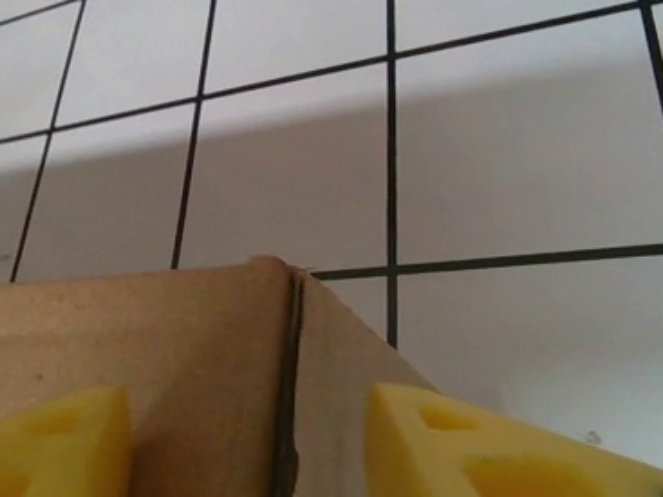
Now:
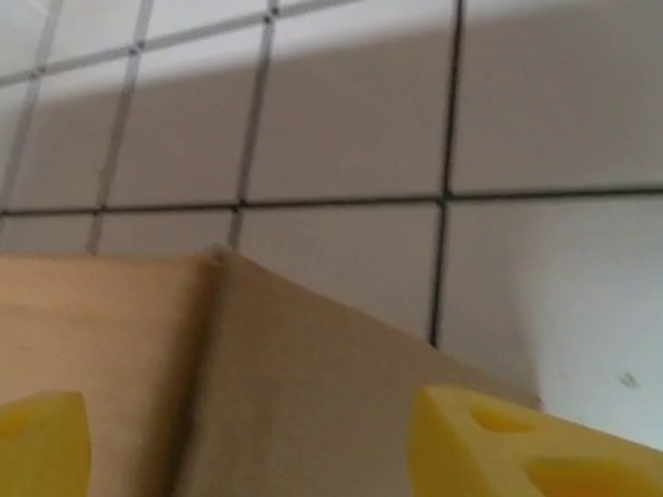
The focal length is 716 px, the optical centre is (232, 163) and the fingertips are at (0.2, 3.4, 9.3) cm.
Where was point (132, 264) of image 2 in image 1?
[183, 274]
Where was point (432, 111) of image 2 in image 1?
[372, 184]
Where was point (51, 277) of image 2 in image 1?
[67, 299]
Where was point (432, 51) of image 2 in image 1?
[368, 127]
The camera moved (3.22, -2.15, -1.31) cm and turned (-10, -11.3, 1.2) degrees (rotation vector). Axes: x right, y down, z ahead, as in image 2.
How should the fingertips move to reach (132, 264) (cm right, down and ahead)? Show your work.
In image 1: (183, 274)
Lens distortion: small
Without the rotation = (183, 274) rotated by (10, 11.3, -1.2) degrees = (326, 148)
Shift in x = 326 - 132 = 194 px
Pixels from centre = 326 - 232 = 94 px
Depth = (focal length * move right - pixels from centre * move ahead) / shift = (716 * 3.22 - 94 * (-1.31)) / 194 = (2305.52 - (-123.14)) / 194 = 2428.66 / 194 = 12.5 cm
Right of the camera = (x - centre x) * depth / focal length = (132 - 232) * 12.5 / 716 = -1.7 cm
Down from the camera = (y - centre y) * depth / focal length = (264 - 163) * 12.5 / 716 = 1.8 cm
From the fingertips = (right, down, depth) - fingertips = (-1.7, 1.8, 12.5) - (0.2, 3.4, 9.3) = (-1.9, -1.6, 3.2) cm
Is that point where the fingertips would close? no
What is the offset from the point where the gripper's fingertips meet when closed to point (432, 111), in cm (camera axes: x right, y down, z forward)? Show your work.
In image 1: (372, 184)
Lens distortion: small
Without the rotation = (372, 184) rotated by (10, 11.3, -1.2) degrees = (528, 51)
Shift in x = 528 - 432 = 96 px
Pixels from centre = 528 - 232 = 296 px
Depth = (focal length * move right - pixels from centre * move ahead) / shift = (716 * 3.22 - 296 * (-1.31)) / 96 = (2305.52 - (-387.76)) / 96 = 2693.28 / 96 = 28.1 cm
Right of the camera = (x - centre x) * depth / focal length = (432 - 232) * 28.1 / 716 = 7.8 cm
Down from the camera = (y - centre y) * depth / focal length = (111 - 163) * 28.1 / 716 = -2.0 cm
From the fingertips = (right, down, depth) - fingertips = (7.8, -2.0, 28.1) - (0.2, 3.4, 9.3) = (7.6, -5.4, 18.8) cm
Is that point where the fingertips would close? no
